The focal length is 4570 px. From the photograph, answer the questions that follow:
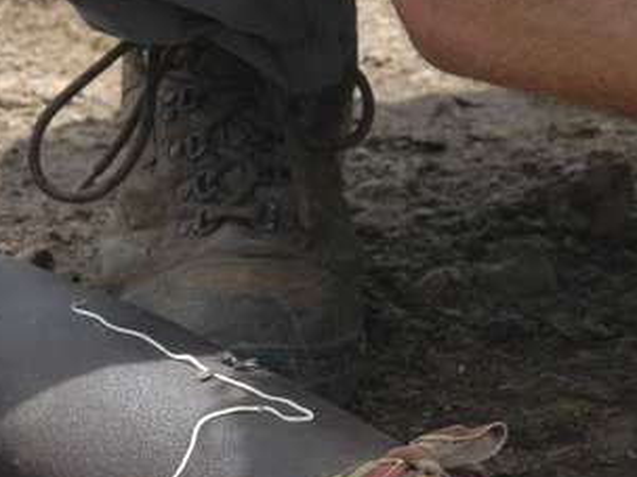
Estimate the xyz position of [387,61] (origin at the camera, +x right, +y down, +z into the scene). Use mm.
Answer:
(92, -233, 6052)

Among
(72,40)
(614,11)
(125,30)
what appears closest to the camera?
(614,11)

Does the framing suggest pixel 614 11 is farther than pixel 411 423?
No

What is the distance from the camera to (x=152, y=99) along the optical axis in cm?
476

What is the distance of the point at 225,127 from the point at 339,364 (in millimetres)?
332

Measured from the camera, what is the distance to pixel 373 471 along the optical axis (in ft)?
11.9

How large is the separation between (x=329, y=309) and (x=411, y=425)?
0.15 m

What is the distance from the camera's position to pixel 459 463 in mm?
3705

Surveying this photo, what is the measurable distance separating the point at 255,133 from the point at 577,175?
0.74m

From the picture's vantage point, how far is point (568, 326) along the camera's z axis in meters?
4.81

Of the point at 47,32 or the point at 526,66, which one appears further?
the point at 47,32

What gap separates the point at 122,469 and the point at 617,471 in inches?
26.7

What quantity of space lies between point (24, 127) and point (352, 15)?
1.05 metres

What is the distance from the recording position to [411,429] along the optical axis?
447cm

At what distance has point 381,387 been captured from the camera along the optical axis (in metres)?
4.61

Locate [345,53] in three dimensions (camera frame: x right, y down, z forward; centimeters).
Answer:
(3, -19, 474)

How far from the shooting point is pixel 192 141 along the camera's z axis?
15.5 feet

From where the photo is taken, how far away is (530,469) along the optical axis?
429cm

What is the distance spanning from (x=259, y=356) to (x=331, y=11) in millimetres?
441

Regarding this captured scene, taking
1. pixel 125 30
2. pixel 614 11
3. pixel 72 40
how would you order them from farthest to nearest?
pixel 72 40 > pixel 125 30 > pixel 614 11

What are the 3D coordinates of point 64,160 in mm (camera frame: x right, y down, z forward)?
(-315, -96, 5656)

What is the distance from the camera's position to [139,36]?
448 centimetres

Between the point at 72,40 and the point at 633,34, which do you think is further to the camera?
the point at 72,40
